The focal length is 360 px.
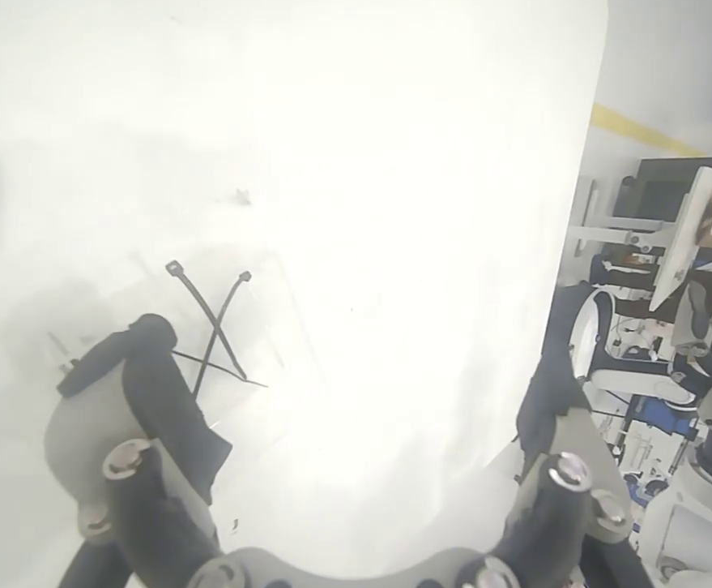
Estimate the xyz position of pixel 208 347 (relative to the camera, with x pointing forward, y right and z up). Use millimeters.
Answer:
(197, -80, -32)

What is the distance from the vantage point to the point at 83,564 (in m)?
0.070

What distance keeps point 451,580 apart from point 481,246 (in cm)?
34.7

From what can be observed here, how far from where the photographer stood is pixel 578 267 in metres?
2.619

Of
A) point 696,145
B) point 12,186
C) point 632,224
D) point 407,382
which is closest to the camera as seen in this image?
point 12,186

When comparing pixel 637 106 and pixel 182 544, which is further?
pixel 637 106

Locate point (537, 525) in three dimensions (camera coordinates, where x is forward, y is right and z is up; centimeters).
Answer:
(6.6, 3.6, -4.7)

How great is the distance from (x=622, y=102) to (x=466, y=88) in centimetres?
276.6

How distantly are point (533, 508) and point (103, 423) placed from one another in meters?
0.099

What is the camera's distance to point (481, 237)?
36.7 cm

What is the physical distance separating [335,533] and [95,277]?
0.933ft

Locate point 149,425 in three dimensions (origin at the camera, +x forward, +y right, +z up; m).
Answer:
(0.083, -0.049, -0.032)

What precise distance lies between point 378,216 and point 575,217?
2466 mm

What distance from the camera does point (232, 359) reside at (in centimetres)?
20.8

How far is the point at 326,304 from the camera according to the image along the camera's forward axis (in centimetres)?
24.9

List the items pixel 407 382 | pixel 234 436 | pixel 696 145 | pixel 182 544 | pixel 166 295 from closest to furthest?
1. pixel 182 544
2. pixel 166 295
3. pixel 234 436
4. pixel 407 382
5. pixel 696 145

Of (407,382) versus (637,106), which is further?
(637,106)

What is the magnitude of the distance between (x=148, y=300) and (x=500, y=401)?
47.8 centimetres

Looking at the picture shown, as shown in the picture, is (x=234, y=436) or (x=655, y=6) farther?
(x=655, y=6)

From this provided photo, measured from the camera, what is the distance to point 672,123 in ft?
10.433

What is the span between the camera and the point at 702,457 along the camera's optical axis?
0.269 meters

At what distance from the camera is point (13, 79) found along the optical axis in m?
0.137

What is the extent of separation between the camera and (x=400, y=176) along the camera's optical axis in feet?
0.898
